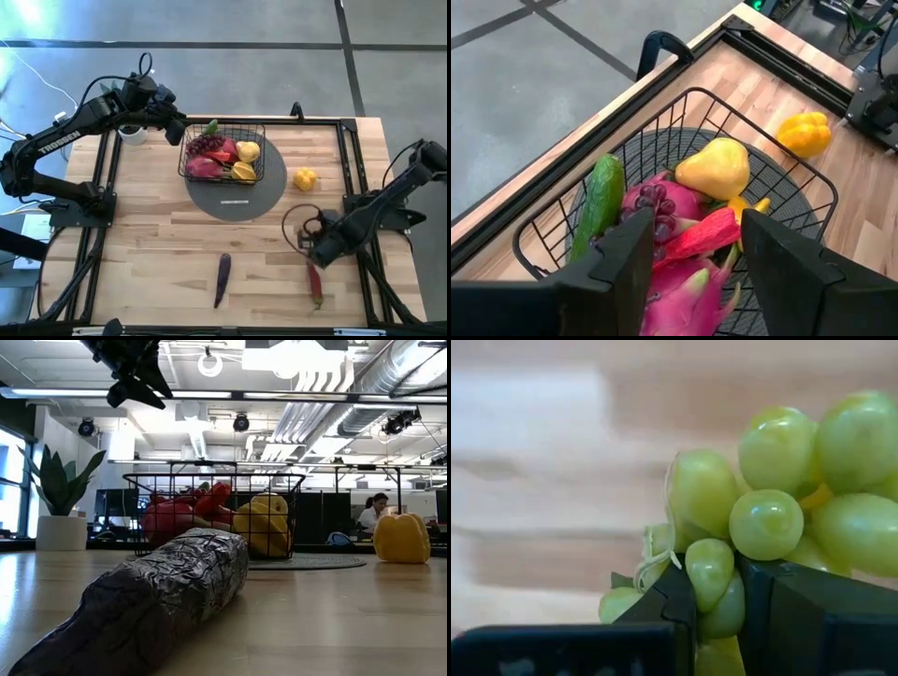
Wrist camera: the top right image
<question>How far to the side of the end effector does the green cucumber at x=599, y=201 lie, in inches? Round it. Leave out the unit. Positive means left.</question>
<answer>3</answer>
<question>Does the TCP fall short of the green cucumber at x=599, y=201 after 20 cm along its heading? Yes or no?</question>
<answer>No.</answer>
